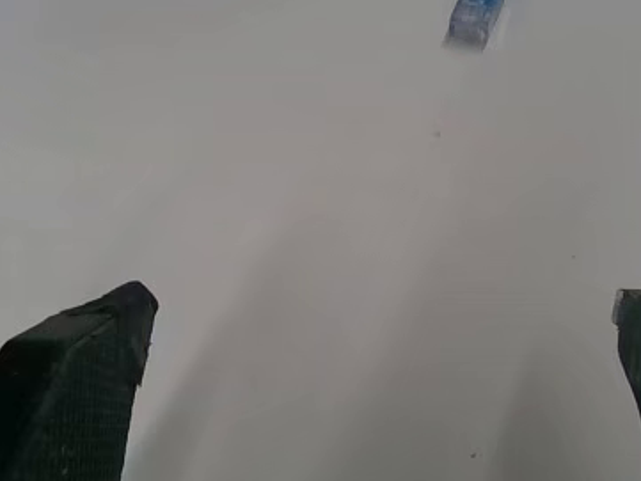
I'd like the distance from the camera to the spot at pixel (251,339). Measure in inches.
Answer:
6.6 inches
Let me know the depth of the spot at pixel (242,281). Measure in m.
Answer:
0.176 meters
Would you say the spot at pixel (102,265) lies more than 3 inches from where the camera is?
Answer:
Yes
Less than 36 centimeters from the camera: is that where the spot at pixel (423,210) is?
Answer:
Yes
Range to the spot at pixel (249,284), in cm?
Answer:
17.5 centimeters
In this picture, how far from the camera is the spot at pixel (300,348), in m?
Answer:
0.166 meters
